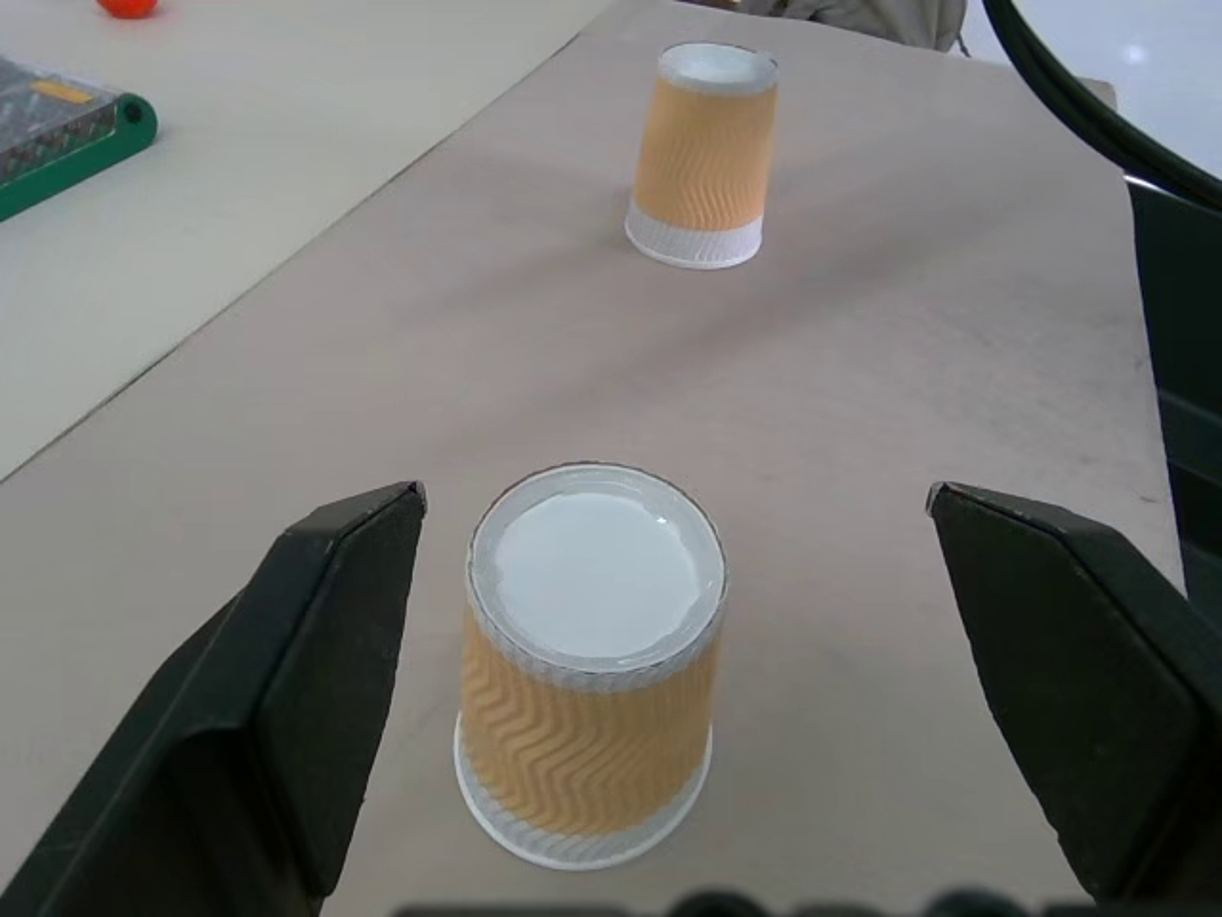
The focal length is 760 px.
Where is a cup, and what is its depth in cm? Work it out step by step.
Pixel: (596, 564)
Endpoints: (462, 657), (712, 676)
Apparent size = √((712 - 462)² + (676 - 657)²) = 251 px
Real size ≈ 5.2 cm
Distance from the camera = focal length · real size / apparent size = 760 · 5.2 / 251 = 15.7 cm
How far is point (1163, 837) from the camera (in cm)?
6.2
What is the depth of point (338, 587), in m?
0.072
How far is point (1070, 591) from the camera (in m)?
0.074
